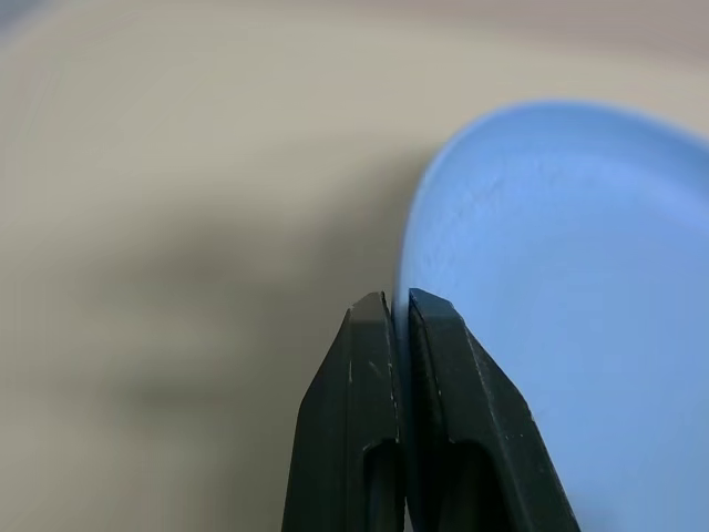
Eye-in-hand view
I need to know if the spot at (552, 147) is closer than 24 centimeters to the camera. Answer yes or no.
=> Yes.
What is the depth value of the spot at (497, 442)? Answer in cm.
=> 6.0 centimeters.
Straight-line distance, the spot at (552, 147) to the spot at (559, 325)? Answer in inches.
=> 2.6 inches.
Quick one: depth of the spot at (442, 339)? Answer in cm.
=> 7.4 centimeters.
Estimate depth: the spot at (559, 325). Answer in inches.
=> 5.0 inches.
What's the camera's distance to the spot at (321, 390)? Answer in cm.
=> 6.8 centimeters.
